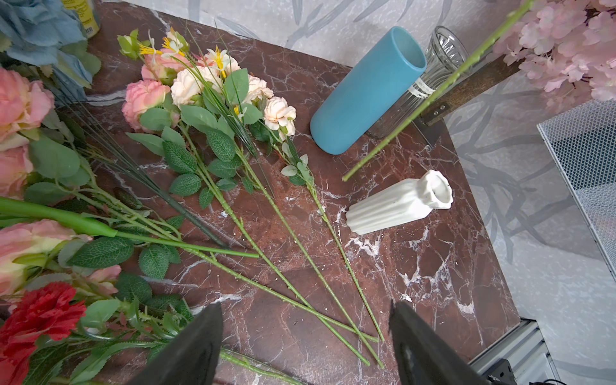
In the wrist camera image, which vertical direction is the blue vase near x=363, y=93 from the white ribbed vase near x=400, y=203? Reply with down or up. up
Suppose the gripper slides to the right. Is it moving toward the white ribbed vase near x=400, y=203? yes
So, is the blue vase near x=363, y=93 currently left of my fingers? no
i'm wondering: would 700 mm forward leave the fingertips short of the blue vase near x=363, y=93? no
